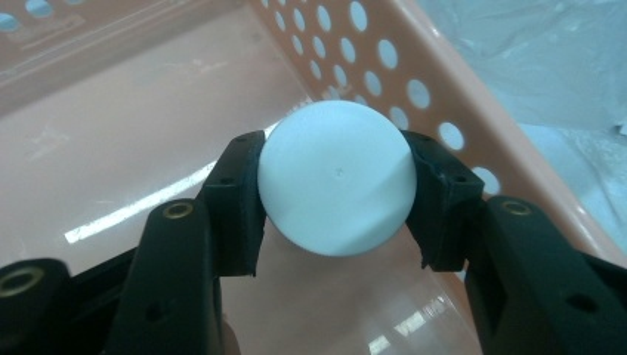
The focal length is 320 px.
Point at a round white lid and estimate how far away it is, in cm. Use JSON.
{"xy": [336, 178], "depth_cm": 8.6}
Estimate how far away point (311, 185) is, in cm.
8.6
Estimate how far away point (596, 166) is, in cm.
16.4
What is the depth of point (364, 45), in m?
0.102
